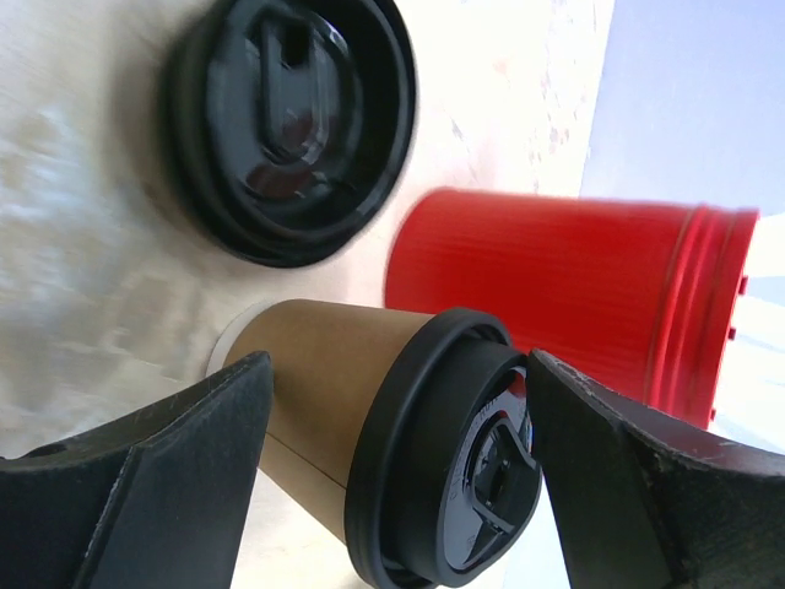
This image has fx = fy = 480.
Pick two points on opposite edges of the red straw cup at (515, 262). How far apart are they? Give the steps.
Real size ≈ 15.2 cm
Edge pixels: (399, 231), (730, 319)
Size in the image = √((730 − 399)² + (319 − 231)²) = 342 px
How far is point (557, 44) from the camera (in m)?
0.367
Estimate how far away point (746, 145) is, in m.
0.396
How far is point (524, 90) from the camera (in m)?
0.339
